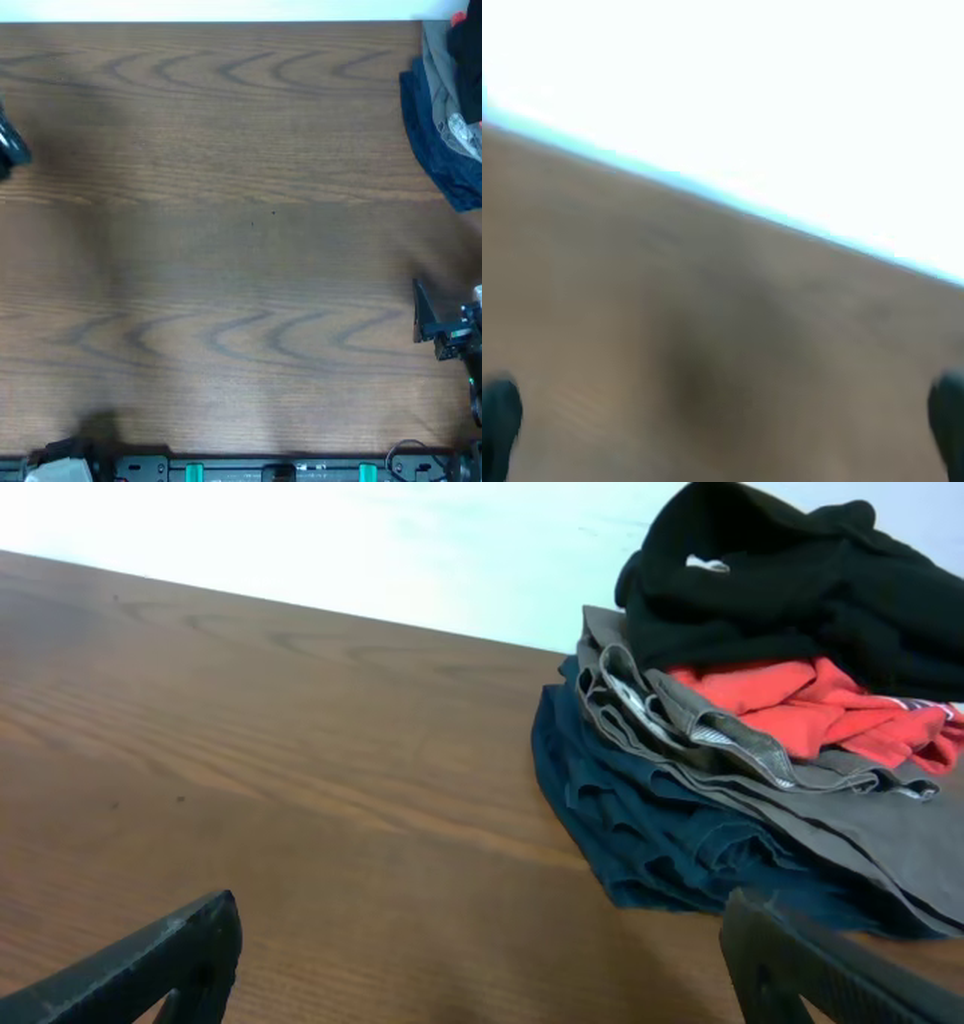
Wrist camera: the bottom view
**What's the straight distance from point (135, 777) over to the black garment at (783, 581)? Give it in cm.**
44 centimeters.

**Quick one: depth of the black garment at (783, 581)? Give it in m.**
0.29 meters.

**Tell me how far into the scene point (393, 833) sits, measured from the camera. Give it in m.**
0.32 meters.

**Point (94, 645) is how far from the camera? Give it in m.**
0.49 meters.

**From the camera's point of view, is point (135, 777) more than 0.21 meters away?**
Yes.

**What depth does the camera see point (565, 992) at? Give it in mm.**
245 millimeters.

